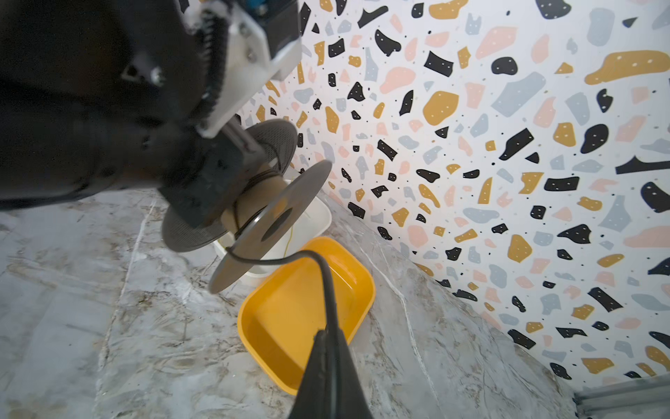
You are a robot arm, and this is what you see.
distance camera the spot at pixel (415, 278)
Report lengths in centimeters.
Approx. 59.3 centimetres
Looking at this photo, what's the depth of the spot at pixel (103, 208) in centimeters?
Approx. 45.4 centimetres
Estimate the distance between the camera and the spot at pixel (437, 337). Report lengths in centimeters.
Approx. 50.6 centimetres
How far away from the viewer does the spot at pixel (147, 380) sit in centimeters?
Approx. 32.2 centimetres
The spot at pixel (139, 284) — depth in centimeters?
Approx. 39.1 centimetres
